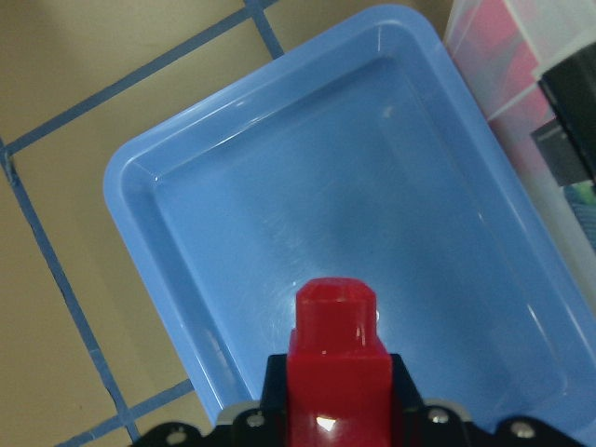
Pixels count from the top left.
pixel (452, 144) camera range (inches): 12.3
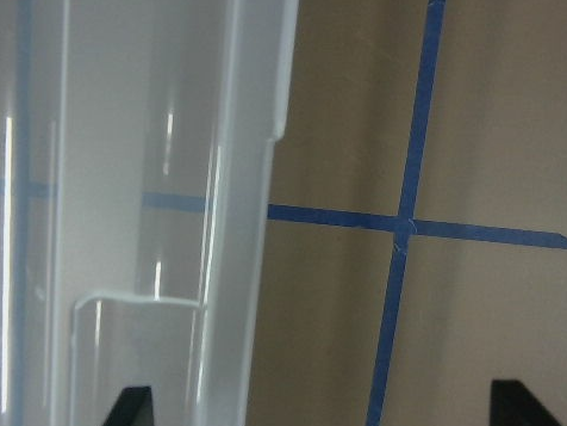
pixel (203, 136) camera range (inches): 13.4
